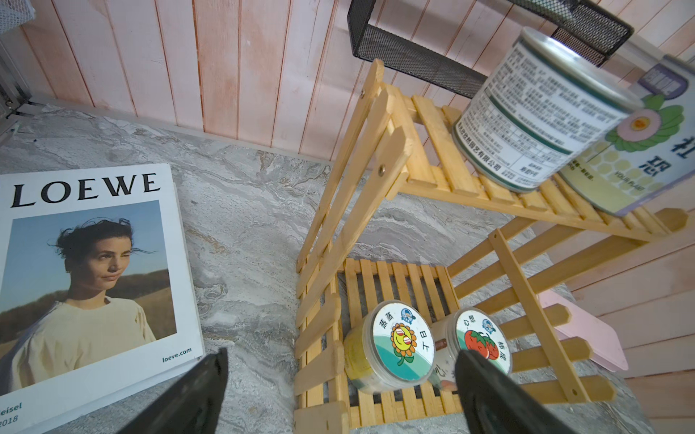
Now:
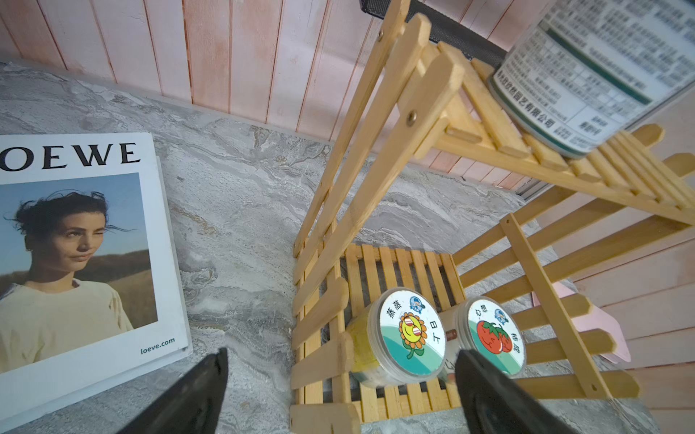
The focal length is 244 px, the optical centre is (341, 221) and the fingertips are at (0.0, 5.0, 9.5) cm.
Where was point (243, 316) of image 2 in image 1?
[251, 328]
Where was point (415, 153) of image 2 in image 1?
[386, 196]
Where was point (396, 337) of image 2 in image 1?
[388, 345]
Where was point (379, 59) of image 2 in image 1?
[361, 113]
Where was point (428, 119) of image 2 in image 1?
[392, 174]
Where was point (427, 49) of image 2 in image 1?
[394, 113]
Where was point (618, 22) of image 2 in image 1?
[535, 97]
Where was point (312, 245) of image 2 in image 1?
[312, 262]
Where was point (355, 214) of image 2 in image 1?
[344, 240]
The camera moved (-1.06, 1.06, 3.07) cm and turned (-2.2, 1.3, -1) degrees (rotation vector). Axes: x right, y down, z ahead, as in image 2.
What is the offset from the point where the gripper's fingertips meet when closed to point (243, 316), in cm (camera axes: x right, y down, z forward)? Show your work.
Same point in image 1: (251, 328)
Lens distortion: small
Corrected for the turn = (251, 328) rotated by (2.2, -1.3, 1) degrees = (244, 316)
Disparity in x = 244 − 243 = 1 px, too small to triangulate
Depth by eye ≈ 29.0 cm
Right of the camera ≈ -11.6 cm
Down from the camera ≈ 10.6 cm
From the fingertips = (right, down, depth) − fingertips = (-11.6, 10.6, 29.0) − (0.0, 5.0, 9.5) = (-11.6, 5.6, 19.5) cm
If I closed now, would that point be between the fingertips? no
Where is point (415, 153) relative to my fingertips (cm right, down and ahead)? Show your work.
Same point in image 1: (386, 196)
Lens distortion: small
Corrected for the turn = (386, 196) rotated by (2.2, -1.3, 1) degrees = (381, 187)
Disparity in x = 381 − 415 = -34 px
Pixels from centre = 381 − 341 = 40 px
Depth = (focal length × move right − pixels from centre × move ahead) / disparity = (244 × (-1.06) − 40 × 3.07) / (-34) = (-258.64 − 122.8) / (-34) = -381.44 / (-34) = 11.2 cm
Right of the camera ≈ 3.4 cm
Down from the camera ≈ -2.9 cm
From the fingertips = (right, down, depth) − fingertips = (3.4, -2.9, 11.2) − (0.0, 5.0, 9.5) = (3.4, -7.9, 1.7) cm
If I closed now, would that point be between the fingertips? no
